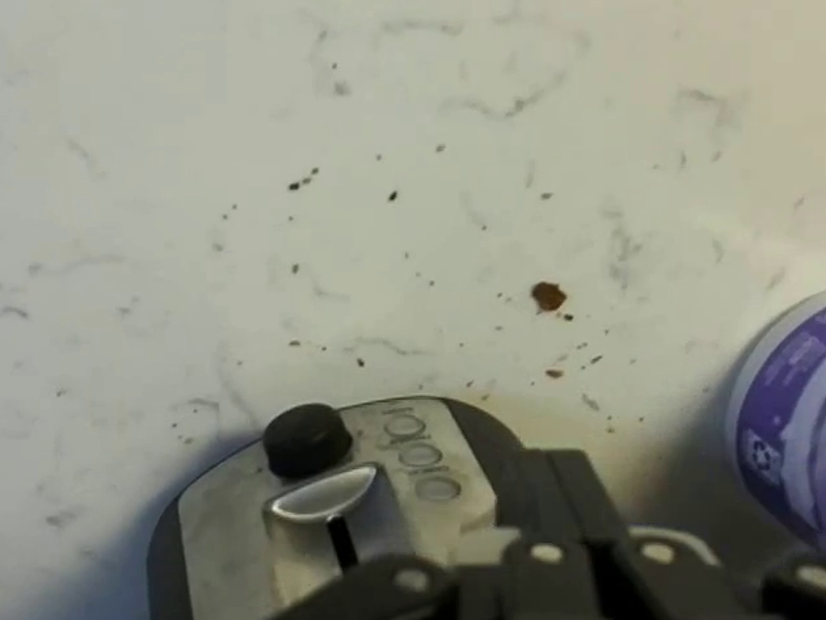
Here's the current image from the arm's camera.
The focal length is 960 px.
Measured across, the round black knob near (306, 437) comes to 2.7 centimetres.
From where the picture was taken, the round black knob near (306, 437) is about 31.0 centimetres away.
